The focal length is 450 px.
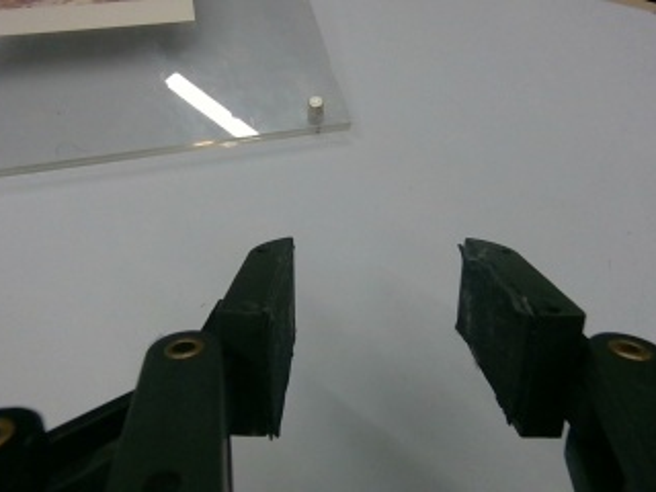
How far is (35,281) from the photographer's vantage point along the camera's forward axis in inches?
6.67

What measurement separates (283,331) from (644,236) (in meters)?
0.179

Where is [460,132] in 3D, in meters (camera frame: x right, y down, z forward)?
(0.070, -0.060, 0.232)

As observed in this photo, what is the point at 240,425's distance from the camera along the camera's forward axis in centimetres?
7.7

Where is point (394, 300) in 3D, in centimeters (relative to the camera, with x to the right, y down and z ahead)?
(2.5, 2.0, 16.7)

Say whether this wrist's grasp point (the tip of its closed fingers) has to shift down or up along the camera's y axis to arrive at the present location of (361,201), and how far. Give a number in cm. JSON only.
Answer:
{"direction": "up", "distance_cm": 2.6}

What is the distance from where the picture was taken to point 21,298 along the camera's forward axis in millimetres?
165

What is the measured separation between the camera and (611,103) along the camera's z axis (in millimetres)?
250

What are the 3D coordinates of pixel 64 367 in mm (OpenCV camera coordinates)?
(-87, 40, 148)

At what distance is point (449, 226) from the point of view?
0.191 m

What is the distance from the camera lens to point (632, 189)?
20.7cm

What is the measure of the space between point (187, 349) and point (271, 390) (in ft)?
0.051

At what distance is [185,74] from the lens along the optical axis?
0.261m

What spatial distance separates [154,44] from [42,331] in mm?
203

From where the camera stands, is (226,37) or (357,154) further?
(226,37)

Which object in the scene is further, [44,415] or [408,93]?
[408,93]

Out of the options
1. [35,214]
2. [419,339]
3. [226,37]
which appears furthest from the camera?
[226,37]

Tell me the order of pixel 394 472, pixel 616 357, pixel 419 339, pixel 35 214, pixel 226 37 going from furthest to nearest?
pixel 226 37, pixel 35 214, pixel 419 339, pixel 394 472, pixel 616 357

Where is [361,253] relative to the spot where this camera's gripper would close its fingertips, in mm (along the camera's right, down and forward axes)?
(2, -4, 69)

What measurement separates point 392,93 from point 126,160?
0.146 metres

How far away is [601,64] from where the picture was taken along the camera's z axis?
0.275 metres

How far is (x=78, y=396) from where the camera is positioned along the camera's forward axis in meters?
0.143

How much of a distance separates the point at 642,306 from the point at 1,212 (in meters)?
0.264

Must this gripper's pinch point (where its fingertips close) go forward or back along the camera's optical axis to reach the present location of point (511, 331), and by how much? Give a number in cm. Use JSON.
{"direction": "back", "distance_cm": 3.7}

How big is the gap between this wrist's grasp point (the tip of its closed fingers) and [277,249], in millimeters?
27

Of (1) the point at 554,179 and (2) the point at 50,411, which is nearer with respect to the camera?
(2) the point at 50,411

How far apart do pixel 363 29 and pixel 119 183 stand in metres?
0.194
